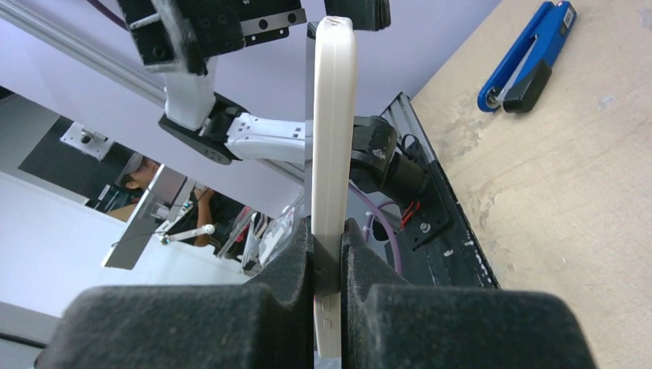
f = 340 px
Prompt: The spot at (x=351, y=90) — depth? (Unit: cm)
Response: Around 9.5 cm.

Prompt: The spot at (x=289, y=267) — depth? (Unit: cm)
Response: Around 8.9 cm.

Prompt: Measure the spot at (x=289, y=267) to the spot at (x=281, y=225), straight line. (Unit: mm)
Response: Around 823 mm.

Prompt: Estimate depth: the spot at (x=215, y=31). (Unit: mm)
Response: Around 198 mm.

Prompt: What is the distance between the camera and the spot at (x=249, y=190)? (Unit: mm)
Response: Around 1015 mm.

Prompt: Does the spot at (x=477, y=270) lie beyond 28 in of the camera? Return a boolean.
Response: False

